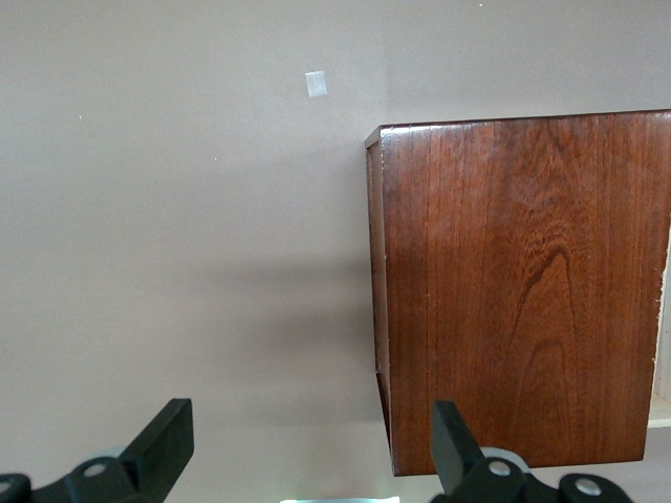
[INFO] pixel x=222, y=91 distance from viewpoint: 0.53 m
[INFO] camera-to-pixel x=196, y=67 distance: 0.52 m
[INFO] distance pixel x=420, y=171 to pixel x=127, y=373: 0.53 m
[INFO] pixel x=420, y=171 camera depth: 0.35 m
